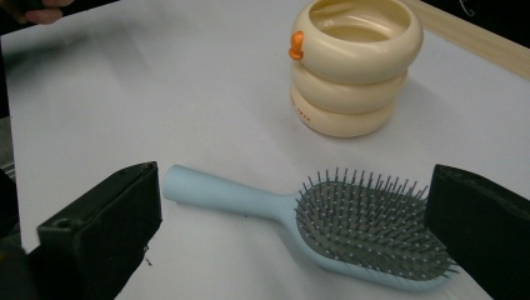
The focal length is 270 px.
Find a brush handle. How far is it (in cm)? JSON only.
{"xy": [194, 188], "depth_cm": 22.2}
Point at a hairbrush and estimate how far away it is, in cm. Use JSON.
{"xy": [351, 215], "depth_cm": 19.2}
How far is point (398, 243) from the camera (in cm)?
18.2
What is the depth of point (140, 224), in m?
0.076
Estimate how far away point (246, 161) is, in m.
0.258
